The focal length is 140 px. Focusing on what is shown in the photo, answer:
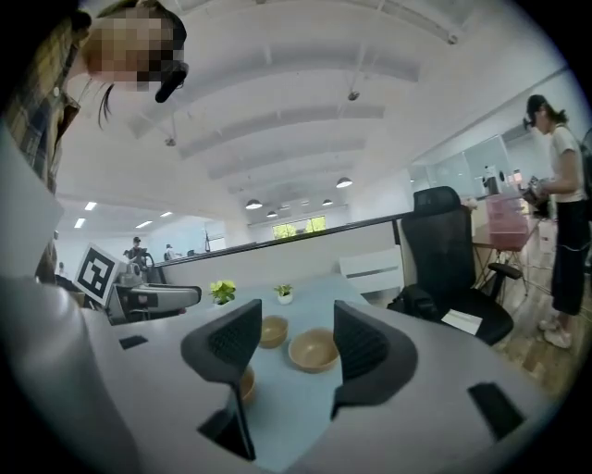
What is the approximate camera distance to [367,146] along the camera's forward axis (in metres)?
3.776

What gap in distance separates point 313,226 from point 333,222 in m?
0.933

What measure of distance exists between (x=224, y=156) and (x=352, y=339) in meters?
4.487

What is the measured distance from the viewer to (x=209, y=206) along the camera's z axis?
4325 mm

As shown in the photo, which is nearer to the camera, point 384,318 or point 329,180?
point 384,318

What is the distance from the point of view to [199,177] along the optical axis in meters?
3.588

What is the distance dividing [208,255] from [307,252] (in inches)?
26.72

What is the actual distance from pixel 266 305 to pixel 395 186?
4590 millimetres

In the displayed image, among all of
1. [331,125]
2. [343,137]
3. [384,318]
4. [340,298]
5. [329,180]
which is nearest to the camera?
[384,318]

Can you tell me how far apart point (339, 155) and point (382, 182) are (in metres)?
1.707

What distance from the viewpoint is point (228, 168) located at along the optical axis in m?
3.826

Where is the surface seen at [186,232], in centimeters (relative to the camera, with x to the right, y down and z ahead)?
(-399.0, -5.3, 426.3)

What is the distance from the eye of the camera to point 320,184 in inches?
217.48

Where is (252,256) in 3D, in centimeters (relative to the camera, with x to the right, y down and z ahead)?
(-27.7, 14.2, 84.9)

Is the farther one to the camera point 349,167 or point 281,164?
point 349,167

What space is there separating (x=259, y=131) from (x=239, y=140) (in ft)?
1.849

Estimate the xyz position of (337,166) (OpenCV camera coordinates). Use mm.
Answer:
(1463, -2481, 4680)

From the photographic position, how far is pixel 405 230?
79.0 centimetres

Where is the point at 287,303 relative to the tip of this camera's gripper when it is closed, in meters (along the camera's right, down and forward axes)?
(-0.033, 0.232, 0.435)

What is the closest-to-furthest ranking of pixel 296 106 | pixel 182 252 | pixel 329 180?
pixel 296 106
pixel 182 252
pixel 329 180

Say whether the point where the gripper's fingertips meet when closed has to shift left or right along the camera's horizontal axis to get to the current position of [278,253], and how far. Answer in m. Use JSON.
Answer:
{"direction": "left", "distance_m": 0.104}

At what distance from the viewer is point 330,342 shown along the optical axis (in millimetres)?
271

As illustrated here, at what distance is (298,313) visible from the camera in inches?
18.46

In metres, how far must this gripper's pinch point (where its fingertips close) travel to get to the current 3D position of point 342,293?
0.528

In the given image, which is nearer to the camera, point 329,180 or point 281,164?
point 281,164

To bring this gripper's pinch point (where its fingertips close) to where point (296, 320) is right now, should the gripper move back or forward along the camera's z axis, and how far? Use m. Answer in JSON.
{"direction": "forward", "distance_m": 0.318}

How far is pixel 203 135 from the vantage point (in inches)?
97.16
